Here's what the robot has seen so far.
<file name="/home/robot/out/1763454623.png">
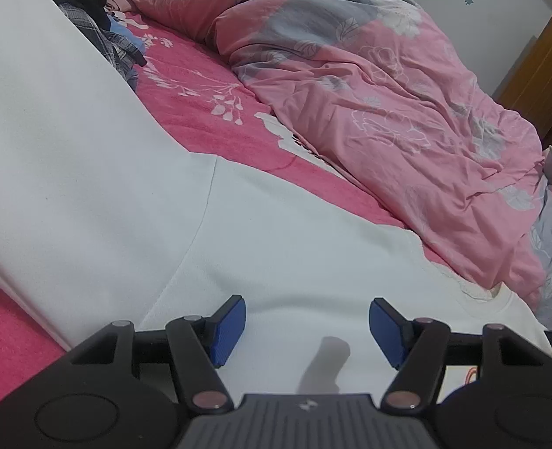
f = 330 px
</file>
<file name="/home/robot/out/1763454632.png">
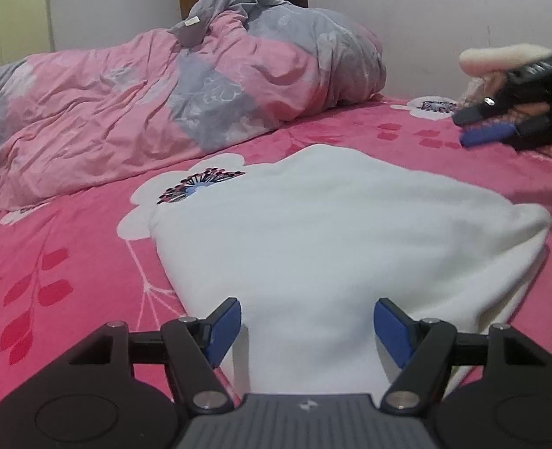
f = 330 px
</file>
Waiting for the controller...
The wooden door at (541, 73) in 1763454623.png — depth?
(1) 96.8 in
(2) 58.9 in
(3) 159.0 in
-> 2
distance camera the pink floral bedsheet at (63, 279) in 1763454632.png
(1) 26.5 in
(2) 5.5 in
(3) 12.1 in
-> 3
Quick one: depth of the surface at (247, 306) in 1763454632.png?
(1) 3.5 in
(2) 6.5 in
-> 2
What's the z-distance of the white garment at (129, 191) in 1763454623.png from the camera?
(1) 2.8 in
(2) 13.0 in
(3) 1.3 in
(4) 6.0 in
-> 4
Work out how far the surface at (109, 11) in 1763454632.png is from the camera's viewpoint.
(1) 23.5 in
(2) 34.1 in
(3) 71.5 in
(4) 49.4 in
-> 3
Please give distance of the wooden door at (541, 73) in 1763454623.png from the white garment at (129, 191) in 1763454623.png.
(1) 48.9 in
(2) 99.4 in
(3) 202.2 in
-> 2
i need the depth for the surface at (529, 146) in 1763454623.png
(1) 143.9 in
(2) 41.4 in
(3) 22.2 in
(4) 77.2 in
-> 3
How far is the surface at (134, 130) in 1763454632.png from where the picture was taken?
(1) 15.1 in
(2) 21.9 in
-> 2
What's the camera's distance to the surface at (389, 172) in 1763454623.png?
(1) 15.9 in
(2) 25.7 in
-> 1
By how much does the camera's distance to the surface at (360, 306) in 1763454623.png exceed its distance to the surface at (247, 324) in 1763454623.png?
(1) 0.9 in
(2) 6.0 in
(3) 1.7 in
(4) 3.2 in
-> 3
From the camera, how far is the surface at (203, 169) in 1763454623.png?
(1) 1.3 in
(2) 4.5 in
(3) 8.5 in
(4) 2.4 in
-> 3
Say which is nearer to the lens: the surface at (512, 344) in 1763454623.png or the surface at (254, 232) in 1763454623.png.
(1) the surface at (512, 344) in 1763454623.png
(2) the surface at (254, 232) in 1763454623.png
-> 1
